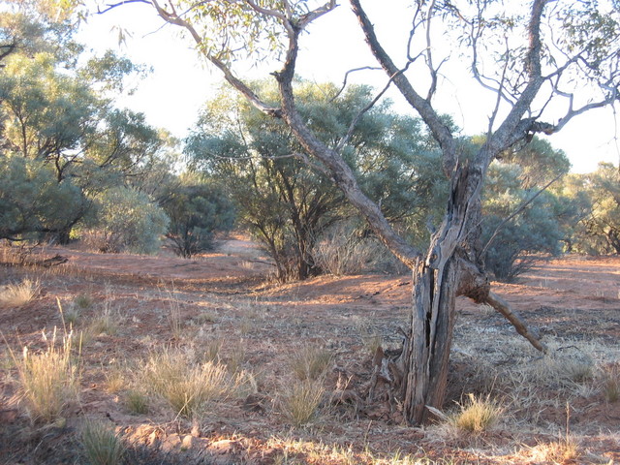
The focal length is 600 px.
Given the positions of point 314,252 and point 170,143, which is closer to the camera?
point 314,252

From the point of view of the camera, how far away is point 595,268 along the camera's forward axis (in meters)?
23.3

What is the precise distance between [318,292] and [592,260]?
65.4ft

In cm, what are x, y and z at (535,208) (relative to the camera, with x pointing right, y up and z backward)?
(723, 76, -1930)

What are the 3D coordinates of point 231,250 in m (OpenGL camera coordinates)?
(-4.27, -0.97, -32.56)

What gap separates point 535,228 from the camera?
18688 mm

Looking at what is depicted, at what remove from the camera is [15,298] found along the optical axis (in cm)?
809

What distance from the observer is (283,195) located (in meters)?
15.0

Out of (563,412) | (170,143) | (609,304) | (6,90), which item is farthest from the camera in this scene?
(170,143)

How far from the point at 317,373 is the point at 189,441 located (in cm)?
163

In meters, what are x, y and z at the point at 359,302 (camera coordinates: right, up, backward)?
(0.94, -1.33, -11.39)

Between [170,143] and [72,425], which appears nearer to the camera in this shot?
[72,425]

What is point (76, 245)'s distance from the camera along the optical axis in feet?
75.7

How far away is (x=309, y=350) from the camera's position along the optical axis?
5.71 m

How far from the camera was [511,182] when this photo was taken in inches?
952

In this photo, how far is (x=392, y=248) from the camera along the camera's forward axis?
5.22 m

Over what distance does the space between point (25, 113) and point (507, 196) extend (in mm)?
15009

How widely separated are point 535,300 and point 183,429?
26.9 feet

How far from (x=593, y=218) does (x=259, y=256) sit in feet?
55.7

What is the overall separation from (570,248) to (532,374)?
91.0ft

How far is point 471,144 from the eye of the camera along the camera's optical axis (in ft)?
51.2

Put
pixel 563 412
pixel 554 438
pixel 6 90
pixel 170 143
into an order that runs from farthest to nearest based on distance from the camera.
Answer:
pixel 170 143, pixel 6 90, pixel 563 412, pixel 554 438

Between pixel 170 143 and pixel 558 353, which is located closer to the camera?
pixel 558 353
